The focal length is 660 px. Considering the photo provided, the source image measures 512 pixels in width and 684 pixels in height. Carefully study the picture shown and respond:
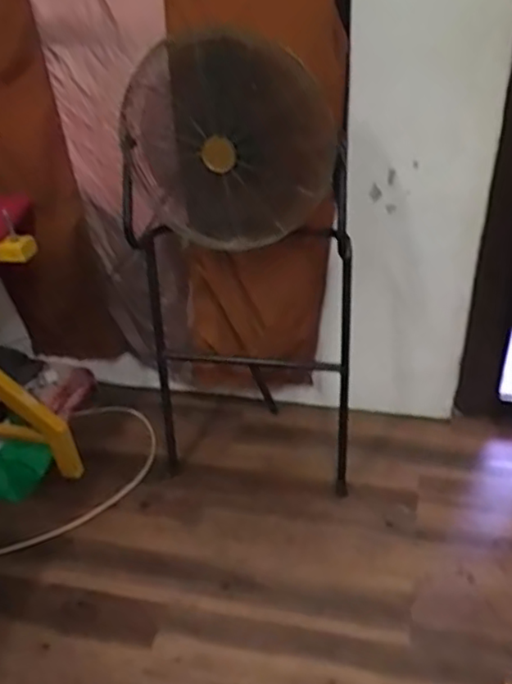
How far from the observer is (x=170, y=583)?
175.4cm

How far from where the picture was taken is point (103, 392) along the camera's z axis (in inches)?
92.27

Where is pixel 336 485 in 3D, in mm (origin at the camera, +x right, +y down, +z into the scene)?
(249, 444, 2011)

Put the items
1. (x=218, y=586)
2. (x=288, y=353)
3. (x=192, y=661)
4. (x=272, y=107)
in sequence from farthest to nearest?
(x=288, y=353) → (x=218, y=586) → (x=192, y=661) → (x=272, y=107)

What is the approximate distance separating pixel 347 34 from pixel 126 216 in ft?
2.480

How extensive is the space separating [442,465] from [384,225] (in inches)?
30.77

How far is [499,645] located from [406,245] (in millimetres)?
1103

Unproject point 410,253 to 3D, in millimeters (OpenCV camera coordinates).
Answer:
(463, -263, 1965)

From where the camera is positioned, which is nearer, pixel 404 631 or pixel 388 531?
pixel 404 631

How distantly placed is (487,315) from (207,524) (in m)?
1.080

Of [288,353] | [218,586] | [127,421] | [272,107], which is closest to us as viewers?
[272,107]

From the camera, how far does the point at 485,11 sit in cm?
157.1

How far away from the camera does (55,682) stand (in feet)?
5.016

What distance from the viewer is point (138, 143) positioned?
1.548 metres

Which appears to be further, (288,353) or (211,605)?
(288,353)

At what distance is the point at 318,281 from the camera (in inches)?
73.35

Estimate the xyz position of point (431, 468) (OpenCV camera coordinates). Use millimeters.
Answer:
(559, 404, 2059)

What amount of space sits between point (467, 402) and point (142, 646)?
128.8cm

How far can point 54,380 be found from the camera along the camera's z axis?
2281 mm

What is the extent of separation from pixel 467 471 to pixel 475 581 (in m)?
0.410

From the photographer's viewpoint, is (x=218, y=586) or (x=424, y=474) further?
(x=424, y=474)

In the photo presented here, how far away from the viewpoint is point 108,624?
1676 mm

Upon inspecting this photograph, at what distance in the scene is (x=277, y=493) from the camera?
2.022 meters
